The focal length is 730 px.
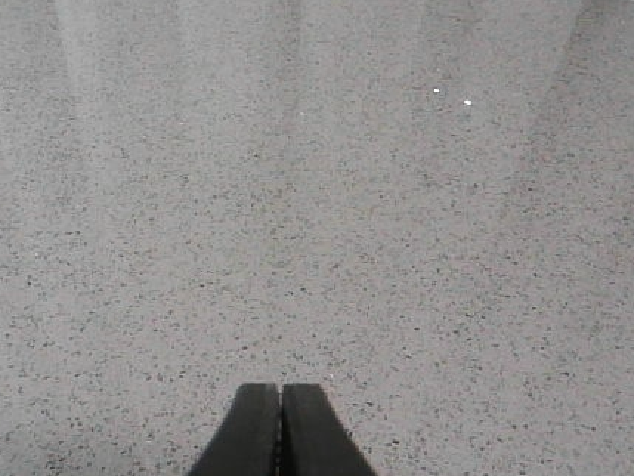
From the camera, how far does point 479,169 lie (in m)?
0.515

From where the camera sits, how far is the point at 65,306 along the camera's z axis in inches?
15.53

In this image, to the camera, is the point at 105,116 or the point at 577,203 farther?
the point at 105,116

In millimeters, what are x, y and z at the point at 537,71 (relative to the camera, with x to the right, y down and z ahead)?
(181, -137, 619)

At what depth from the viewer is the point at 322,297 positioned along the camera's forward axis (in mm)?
413

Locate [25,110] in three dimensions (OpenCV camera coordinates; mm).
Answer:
(-214, -94, 531)

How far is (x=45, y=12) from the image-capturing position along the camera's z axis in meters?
0.643

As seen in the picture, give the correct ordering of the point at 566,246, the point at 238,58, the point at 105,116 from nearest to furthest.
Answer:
1. the point at 566,246
2. the point at 105,116
3. the point at 238,58

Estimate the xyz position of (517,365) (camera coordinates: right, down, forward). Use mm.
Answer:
(105, 67, 386)

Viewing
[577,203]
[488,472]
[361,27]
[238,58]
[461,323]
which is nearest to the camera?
[488,472]

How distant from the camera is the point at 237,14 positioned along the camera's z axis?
0.664 metres

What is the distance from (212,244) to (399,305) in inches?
4.68

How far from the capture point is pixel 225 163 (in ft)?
1.642

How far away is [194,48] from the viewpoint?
614mm

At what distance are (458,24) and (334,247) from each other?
0.323 metres

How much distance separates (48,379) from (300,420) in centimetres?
29.6

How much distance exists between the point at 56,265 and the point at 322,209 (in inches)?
6.62

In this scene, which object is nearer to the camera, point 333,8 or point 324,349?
point 324,349

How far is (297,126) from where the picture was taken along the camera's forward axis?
53.9cm

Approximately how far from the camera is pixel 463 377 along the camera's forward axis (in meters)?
0.378

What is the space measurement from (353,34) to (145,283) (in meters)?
0.338

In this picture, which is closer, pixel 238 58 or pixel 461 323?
pixel 461 323

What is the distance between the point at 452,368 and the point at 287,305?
0.315 feet
